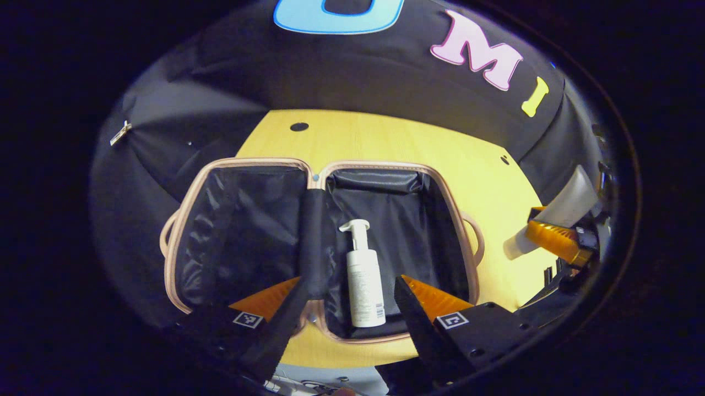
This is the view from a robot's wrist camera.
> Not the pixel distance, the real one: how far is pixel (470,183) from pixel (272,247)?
About 20.8 in
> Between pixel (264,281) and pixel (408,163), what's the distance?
About 12.9 in
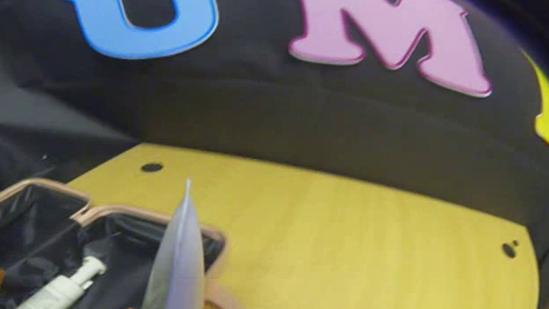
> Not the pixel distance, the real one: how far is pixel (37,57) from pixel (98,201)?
About 16.7 in
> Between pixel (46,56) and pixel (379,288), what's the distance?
About 32.0 in
